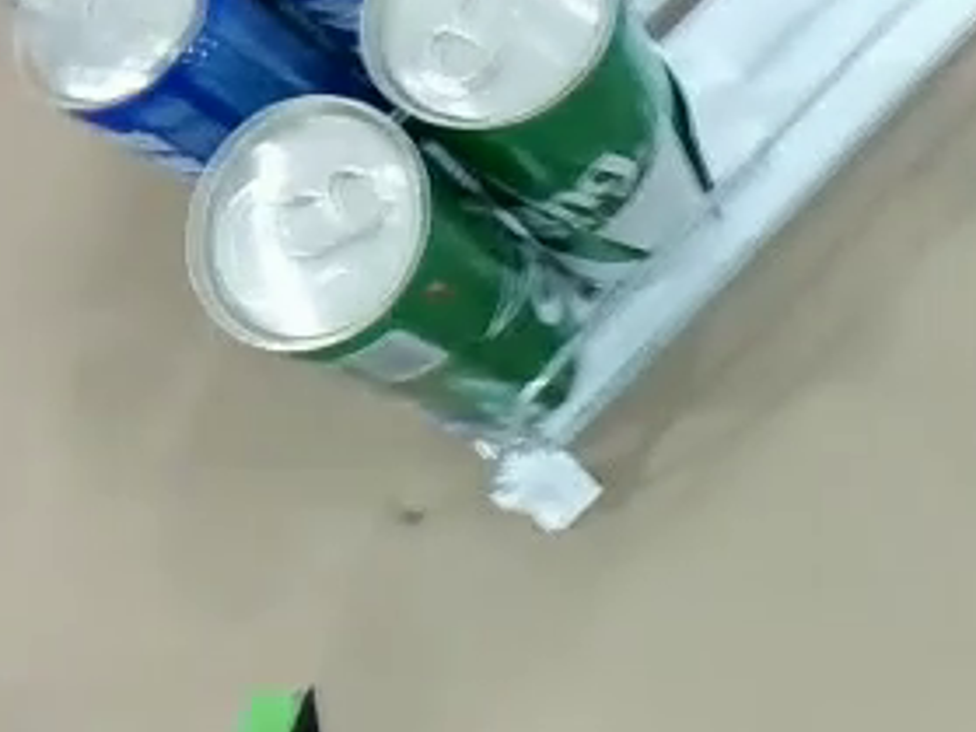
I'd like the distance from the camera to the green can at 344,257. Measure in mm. 240
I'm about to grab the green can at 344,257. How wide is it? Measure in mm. 44
